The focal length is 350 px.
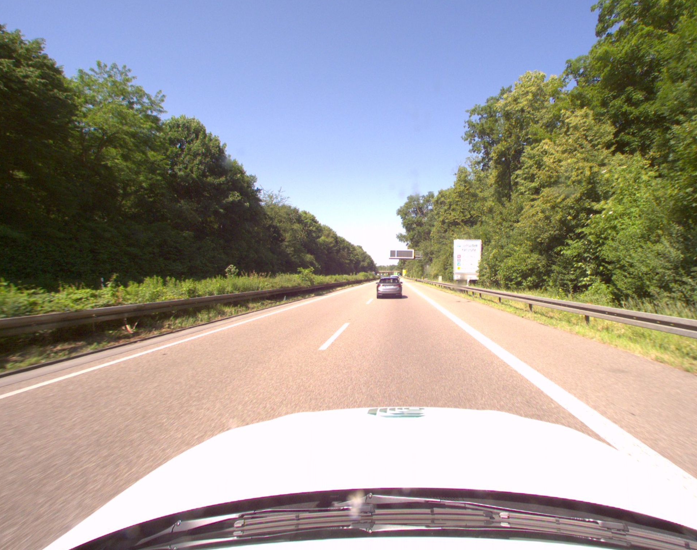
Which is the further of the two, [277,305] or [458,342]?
[277,305]

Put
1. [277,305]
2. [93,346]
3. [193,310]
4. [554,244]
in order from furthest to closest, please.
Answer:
1. [277,305]
2. [554,244]
3. [193,310]
4. [93,346]

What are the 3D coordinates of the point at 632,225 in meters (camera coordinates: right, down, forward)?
(9.82, -1.67, 10.98)

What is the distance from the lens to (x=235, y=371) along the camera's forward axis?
19.2 feet

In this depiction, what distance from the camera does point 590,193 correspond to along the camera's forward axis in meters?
13.6

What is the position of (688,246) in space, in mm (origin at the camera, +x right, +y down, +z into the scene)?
(8985, -754, 8222)

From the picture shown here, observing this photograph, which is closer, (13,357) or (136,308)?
(13,357)

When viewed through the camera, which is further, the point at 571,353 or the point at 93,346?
the point at 93,346

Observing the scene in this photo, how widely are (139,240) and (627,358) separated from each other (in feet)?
130

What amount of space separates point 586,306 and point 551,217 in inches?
307

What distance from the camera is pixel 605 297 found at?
37.1ft

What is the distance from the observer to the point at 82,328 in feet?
29.0

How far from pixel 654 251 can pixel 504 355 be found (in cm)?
794

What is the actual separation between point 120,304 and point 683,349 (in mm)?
12553

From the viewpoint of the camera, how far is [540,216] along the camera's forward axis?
15173 millimetres

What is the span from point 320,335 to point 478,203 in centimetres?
5025

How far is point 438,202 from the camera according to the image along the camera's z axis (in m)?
56.8

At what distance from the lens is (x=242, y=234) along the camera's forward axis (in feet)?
185

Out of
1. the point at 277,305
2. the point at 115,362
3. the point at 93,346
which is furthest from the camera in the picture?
the point at 277,305

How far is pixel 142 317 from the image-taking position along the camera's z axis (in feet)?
33.7

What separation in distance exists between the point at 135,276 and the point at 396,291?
25434 millimetres

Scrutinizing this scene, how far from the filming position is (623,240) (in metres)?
10.9

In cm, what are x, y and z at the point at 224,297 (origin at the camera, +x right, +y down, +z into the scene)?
(-476, 85, 1453)
